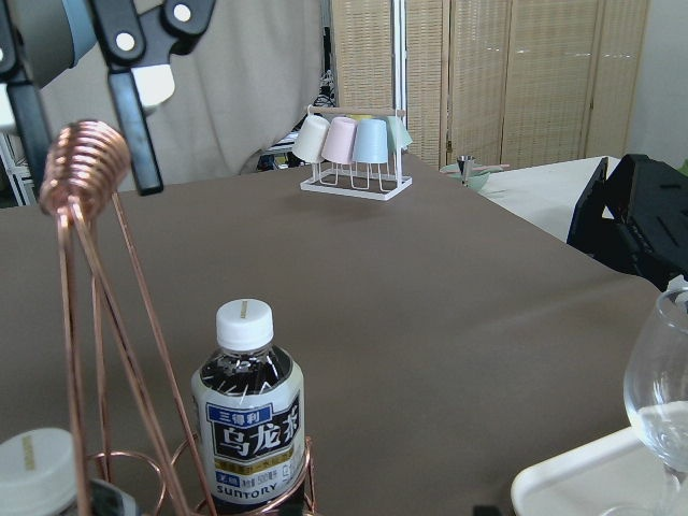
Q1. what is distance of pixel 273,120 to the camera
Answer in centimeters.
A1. about 178.0 cm

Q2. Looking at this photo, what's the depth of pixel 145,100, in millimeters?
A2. about 151 mm

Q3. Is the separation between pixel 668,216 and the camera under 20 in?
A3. nope

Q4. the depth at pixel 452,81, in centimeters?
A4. about 176.1 cm

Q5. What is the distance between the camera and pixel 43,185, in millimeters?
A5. about 120 mm

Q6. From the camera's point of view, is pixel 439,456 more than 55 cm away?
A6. nope

